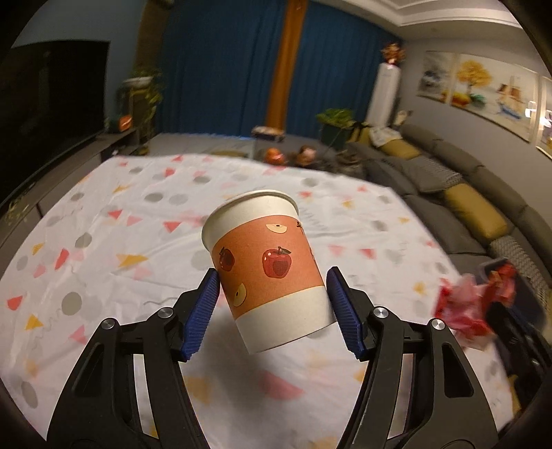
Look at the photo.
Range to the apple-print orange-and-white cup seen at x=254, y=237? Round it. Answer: 10 centimeters
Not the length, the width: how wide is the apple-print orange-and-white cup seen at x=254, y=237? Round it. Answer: 5 centimeters
